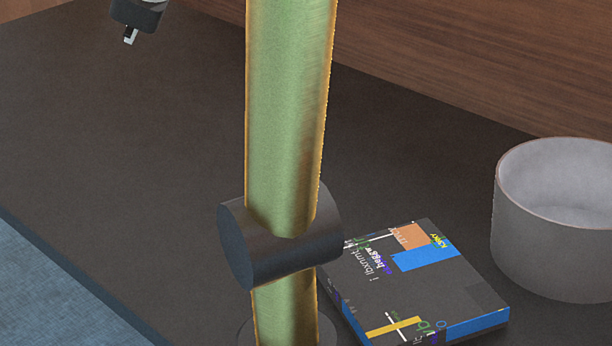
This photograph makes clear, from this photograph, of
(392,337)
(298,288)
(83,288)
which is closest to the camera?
(298,288)

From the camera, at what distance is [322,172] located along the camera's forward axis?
1.000 meters

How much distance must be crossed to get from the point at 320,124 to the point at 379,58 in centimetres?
82.8

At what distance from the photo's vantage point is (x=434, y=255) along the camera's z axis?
81.2cm

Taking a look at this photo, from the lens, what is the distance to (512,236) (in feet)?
2.582

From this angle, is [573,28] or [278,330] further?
[573,28]

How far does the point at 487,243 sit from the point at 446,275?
0.104m

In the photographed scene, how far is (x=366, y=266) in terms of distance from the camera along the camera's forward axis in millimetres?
802

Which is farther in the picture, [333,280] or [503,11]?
[503,11]

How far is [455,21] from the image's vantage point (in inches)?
47.04

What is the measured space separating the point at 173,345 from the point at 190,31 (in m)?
0.778

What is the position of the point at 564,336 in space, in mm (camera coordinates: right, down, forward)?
(245, 156, 743)

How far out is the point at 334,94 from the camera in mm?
1178

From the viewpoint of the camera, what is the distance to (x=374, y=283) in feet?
2.558

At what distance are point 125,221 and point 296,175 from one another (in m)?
0.428

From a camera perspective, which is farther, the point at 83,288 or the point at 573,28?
the point at 83,288

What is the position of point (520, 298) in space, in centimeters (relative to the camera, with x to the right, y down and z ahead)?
(21.7, 12.7, 79.0)

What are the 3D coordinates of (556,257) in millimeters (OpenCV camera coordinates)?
(243, 82, 757)

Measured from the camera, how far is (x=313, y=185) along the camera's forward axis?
582 mm

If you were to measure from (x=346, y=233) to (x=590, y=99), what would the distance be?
0.435 metres

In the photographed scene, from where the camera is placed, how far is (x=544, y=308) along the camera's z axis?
2.546 ft

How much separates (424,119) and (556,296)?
1.269ft

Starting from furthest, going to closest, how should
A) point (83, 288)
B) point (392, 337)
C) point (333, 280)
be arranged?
1. point (83, 288)
2. point (333, 280)
3. point (392, 337)
